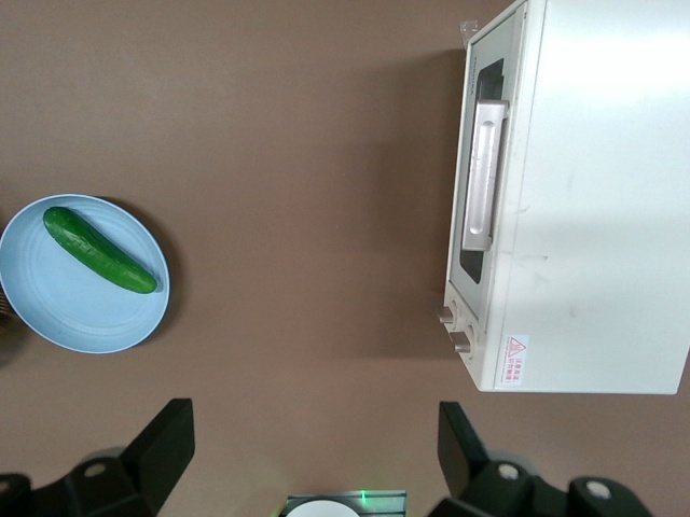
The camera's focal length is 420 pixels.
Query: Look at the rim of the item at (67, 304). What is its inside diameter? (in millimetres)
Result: 212
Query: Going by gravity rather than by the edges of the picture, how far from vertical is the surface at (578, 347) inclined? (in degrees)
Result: 89
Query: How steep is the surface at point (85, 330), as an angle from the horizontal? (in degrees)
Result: 21
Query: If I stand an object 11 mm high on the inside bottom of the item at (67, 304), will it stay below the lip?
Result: Yes.
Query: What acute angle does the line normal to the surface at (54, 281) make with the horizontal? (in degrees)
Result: 89
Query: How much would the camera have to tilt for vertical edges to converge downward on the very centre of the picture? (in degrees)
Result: 16
